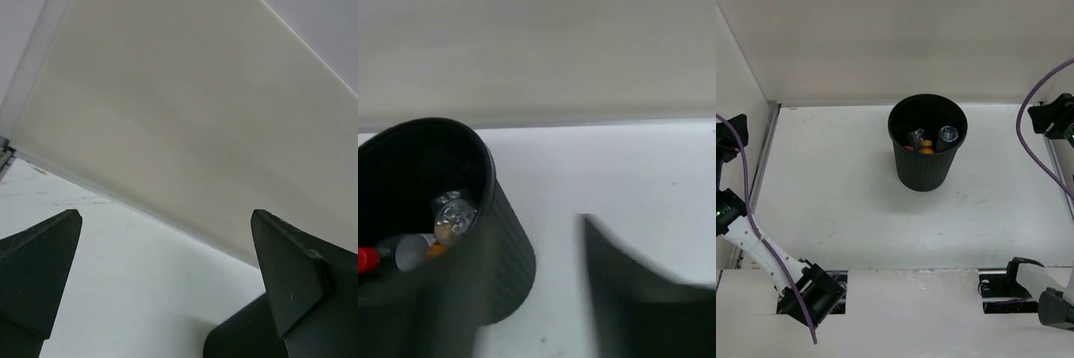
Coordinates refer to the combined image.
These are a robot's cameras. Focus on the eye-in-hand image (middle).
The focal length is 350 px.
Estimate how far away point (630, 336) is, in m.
0.070
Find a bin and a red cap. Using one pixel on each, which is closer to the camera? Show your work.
Bin: pixel (517, 264), depth ≈ 49.1 cm
Red cap: pixel (363, 259), depth ≈ 42.1 cm
Comparison: 42.1 < 49.1
Answer: red cap
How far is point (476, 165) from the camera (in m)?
0.473
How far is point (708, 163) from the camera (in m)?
0.623
